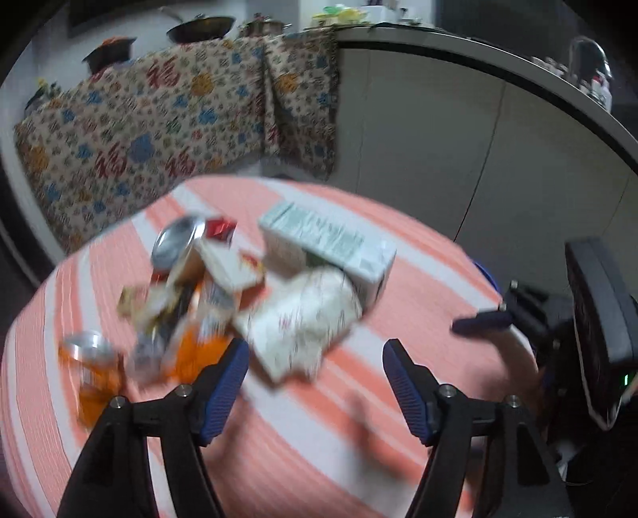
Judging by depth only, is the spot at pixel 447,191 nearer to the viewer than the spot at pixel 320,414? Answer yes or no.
No.
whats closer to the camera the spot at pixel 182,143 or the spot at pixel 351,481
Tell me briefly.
It looks like the spot at pixel 351,481 is nearer.
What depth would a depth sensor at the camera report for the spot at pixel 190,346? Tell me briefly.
It's 0.138 meters away.
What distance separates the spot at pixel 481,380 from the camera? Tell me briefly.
0.160 meters from the camera.
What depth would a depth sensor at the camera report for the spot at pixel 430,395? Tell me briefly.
0.072 meters, roughly.
